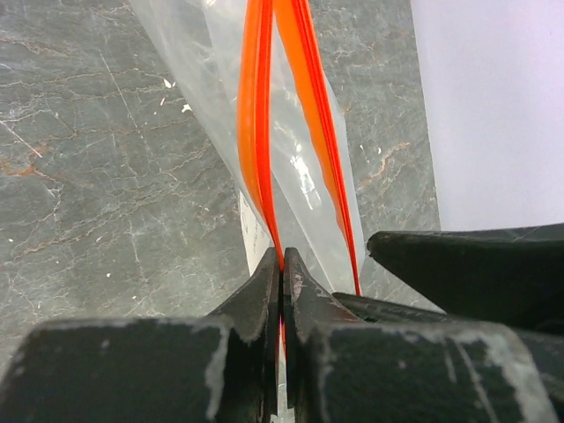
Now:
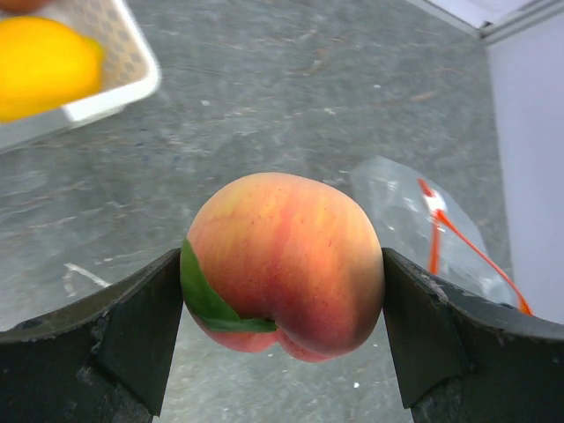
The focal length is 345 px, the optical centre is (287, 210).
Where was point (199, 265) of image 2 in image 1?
moved
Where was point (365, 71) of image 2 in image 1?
out of view
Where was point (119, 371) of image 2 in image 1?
on the gripper
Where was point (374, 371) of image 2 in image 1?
hidden
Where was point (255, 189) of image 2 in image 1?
moved
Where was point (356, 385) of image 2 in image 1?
hidden
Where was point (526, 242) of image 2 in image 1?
[450, 171]
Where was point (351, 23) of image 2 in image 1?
out of view
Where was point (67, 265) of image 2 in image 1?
out of view
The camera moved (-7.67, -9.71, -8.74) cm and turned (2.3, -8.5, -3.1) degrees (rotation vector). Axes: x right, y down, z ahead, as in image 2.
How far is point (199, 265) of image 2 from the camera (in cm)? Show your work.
In image 1: it moved, so can't triangulate
Estimated depth ~ 11.0 cm
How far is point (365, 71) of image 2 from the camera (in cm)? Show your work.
In image 1: out of view, so can't triangulate
Estimated depth ~ 47.7 cm
